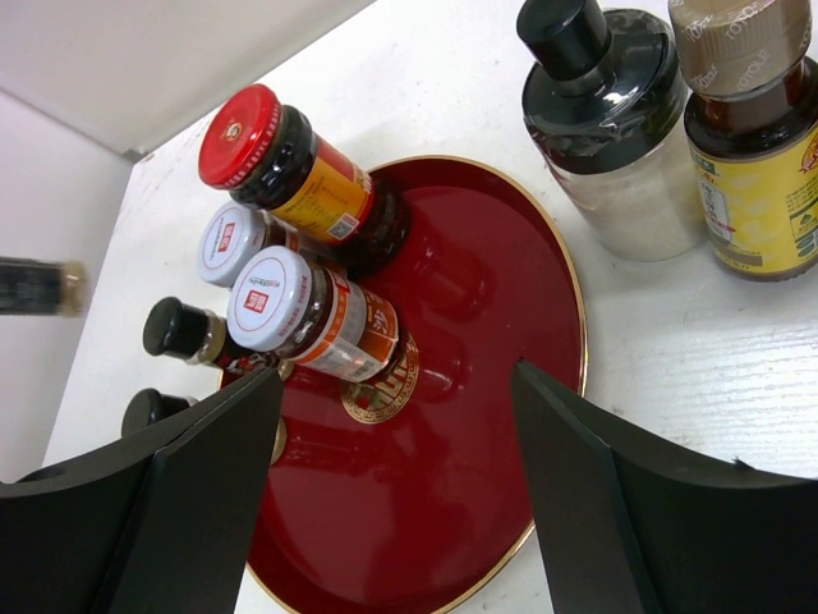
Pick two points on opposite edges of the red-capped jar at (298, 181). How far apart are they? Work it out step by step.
Actual span ≈ 14.2 cm
Opposite edges: (215, 119), (393, 253)
Span in pixels = √((393 − 215)² + (253 − 119)²) = 223 px
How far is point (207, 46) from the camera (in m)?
0.630
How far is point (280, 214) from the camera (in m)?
0.311
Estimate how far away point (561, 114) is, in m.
0.183
